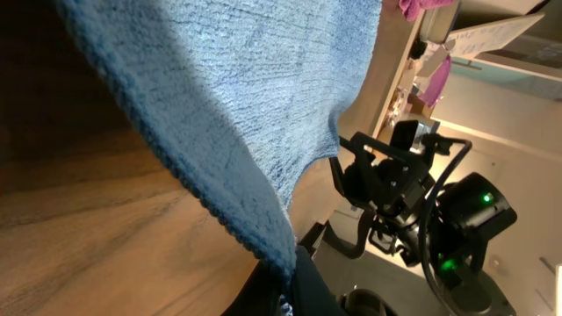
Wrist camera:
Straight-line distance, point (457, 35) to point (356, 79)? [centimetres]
128.8 centimetres
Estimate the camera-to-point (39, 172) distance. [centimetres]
7.2 centimetres
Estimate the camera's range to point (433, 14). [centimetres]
110.7 centimetres
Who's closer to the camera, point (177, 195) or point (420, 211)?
Point (177, 195)
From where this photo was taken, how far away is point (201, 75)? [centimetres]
10.9 centimetres
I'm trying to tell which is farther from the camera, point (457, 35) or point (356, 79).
Point (457, 35)
